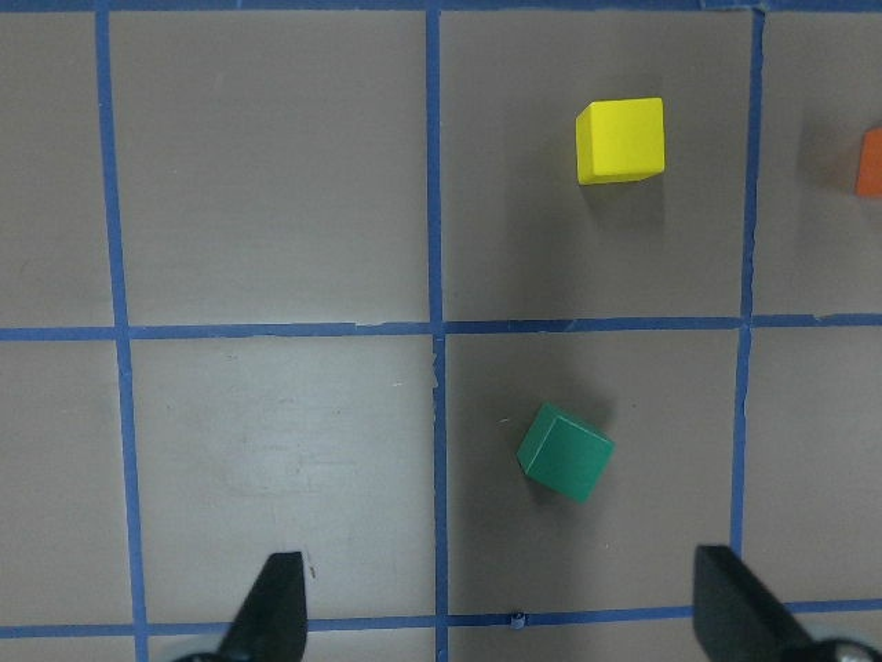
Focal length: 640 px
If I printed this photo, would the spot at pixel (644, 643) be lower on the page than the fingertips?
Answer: Yes.
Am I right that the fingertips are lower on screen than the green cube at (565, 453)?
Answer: Yes.
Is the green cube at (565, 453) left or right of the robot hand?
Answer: The green cube at (565, 453)? right.
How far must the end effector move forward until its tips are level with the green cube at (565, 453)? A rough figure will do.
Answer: Around 11 in to go.
